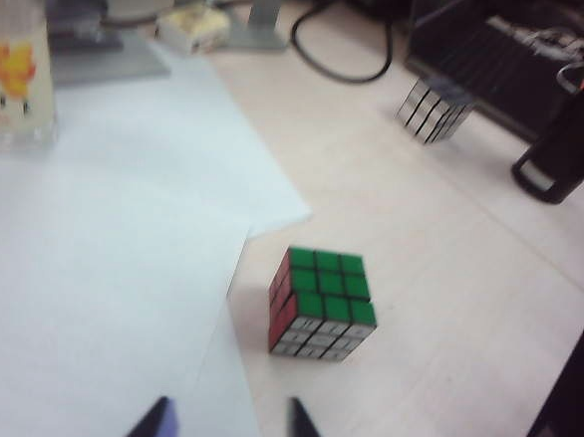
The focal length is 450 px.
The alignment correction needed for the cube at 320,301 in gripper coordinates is 3.8 cm to the right and 11.0 cm down.
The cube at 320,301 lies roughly 20.7 cm from the fingertips.
